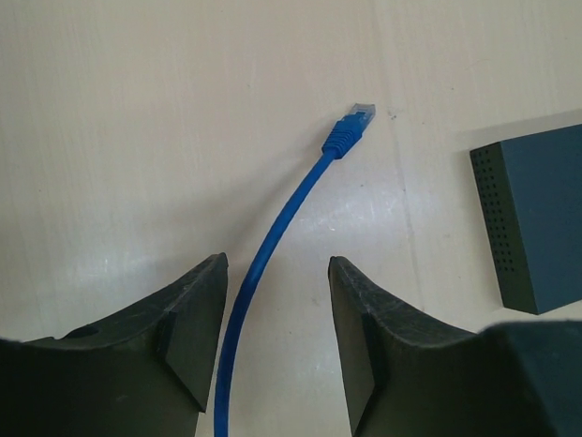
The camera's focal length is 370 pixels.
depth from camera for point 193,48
Roughly 18.7 cm.
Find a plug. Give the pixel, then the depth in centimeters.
360,118, 19.2 cm
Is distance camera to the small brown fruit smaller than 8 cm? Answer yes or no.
Not in view.
